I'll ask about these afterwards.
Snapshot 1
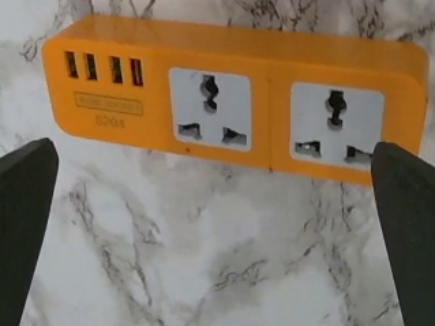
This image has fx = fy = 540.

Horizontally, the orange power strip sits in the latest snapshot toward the right.
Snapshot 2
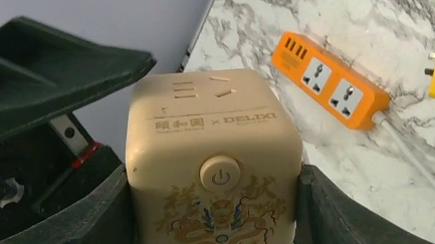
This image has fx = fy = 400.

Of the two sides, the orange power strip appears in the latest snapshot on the right.
